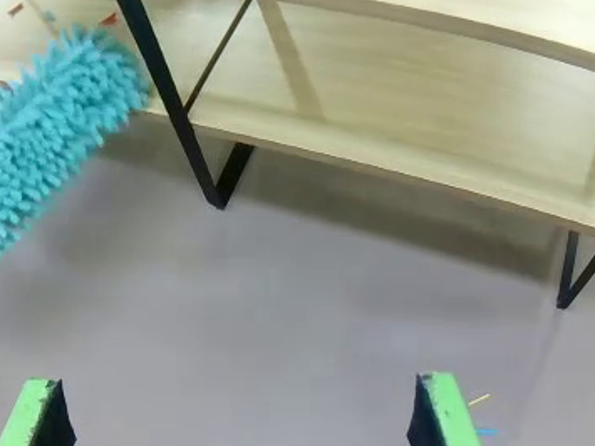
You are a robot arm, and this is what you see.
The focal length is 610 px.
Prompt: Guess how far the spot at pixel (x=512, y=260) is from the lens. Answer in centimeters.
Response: Looks like 61.8 centimeters.

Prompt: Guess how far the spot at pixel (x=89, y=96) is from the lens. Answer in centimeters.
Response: Looks like 52.0 centimeters.

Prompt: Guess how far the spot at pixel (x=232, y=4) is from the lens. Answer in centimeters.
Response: Looks like 62.1 centimeters.

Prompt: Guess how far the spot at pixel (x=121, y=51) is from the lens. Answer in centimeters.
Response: Looks like 54.7 centimeters.

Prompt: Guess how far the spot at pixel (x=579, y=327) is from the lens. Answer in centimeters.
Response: Looks like 57.4 centimeters.

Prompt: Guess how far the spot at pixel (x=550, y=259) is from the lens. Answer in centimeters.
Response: Looks like 61.3 centimeters.

